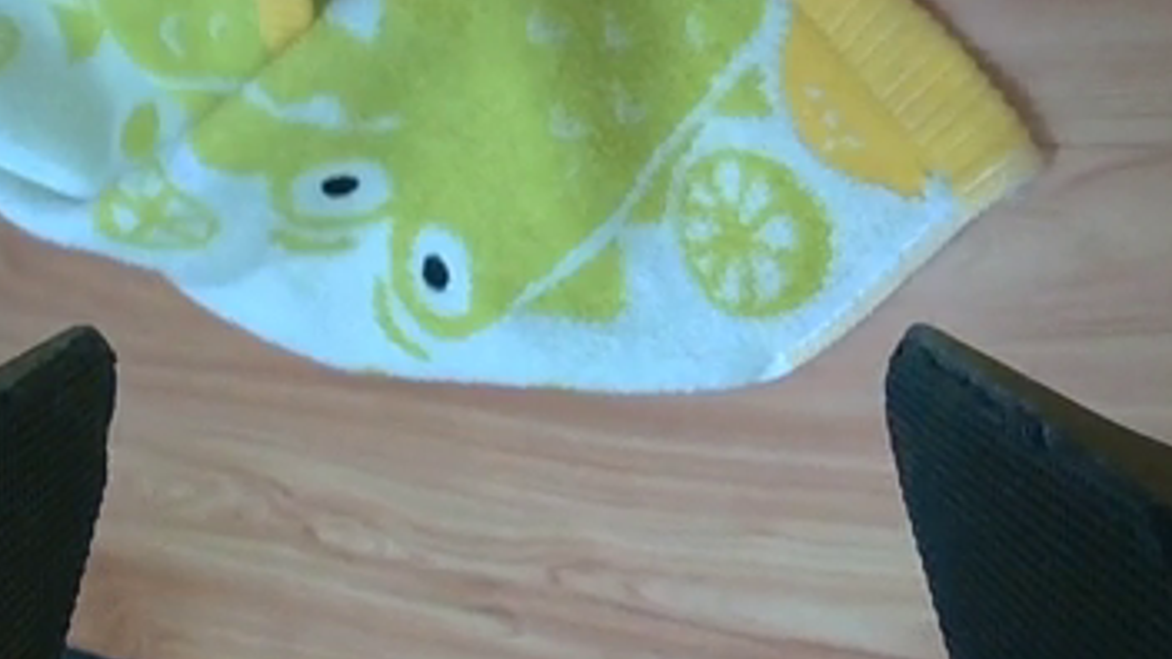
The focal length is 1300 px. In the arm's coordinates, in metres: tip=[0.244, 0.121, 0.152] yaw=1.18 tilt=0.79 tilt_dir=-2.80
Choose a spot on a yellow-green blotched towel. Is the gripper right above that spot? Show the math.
Yellow-green blotched towel: pixel (404, 21)
Spot straight below the gripper: (891, 123)
Gap right in the image: about -0.093 m
Gap up in the image: about 0.017 m
Image right, in the arm's axes = (cos(yaw), sin(yaw)) = (cos(1.18), sin(1.18)) = (0.381, 0.925)
Image up, in the arm's axes = (-sin(yaw), cos(yaw)) = (-0.925, 0.381)
Move = gap right * image right + gap up * image up = -0.093 * (0.381, 0.925) + 0.017 * (-0.925, 0.381) = (-0.051, -0.080) m
Goal = tip + move = (0.244, 0.121) + (-0.051, -0.080) = (0.193, 0.041) m
Distance to move = sqrt((-0.051)^2 + (-0.080)^2) = 0.095 m
Lined up (within 0.02 m)? 0.095 >= 0.02, so no
